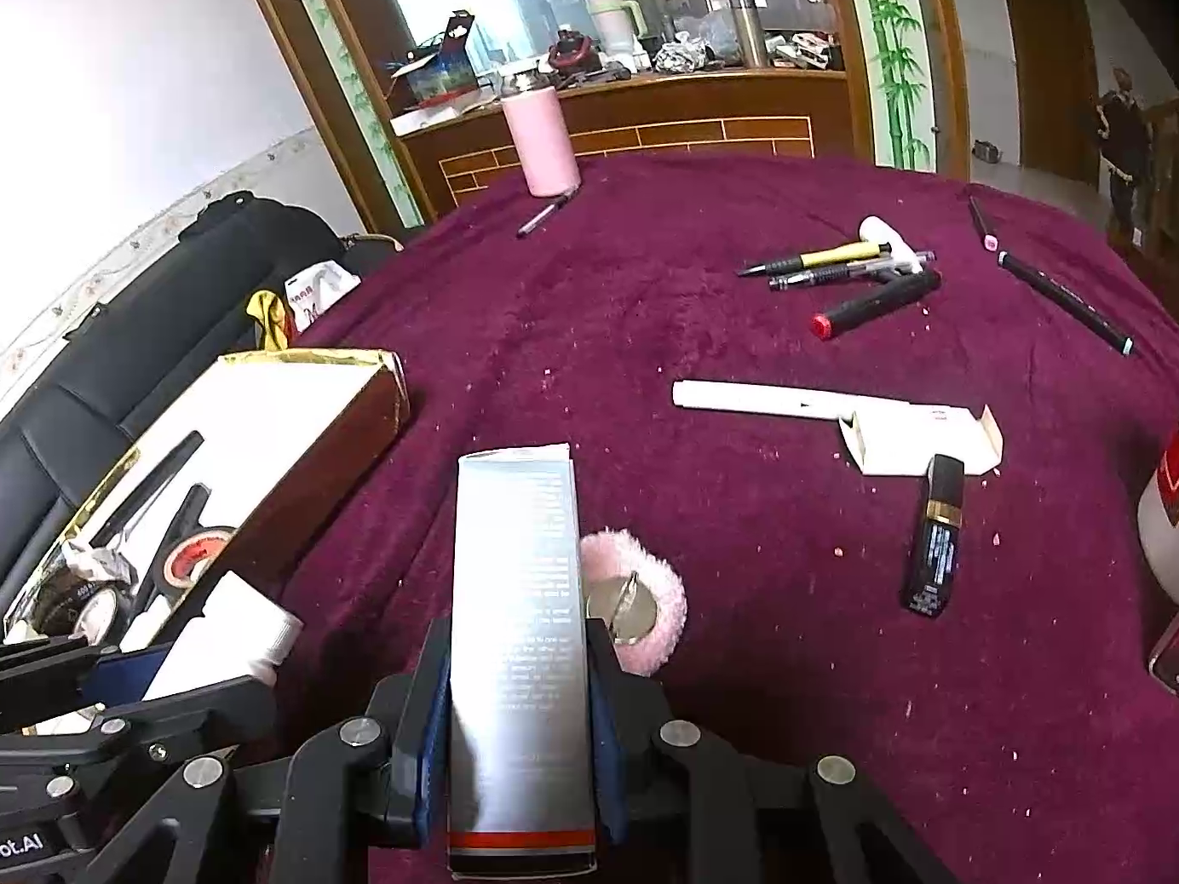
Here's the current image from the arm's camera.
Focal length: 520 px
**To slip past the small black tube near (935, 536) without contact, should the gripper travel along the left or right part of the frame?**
Left.

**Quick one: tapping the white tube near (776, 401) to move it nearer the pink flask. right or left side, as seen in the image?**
Right.

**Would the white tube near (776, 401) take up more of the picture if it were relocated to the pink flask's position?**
No.

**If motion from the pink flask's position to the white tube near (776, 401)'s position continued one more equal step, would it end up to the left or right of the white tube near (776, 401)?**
Right.

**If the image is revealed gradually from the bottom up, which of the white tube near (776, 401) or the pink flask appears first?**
The white tube.

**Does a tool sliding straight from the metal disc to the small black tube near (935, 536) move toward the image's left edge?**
No.

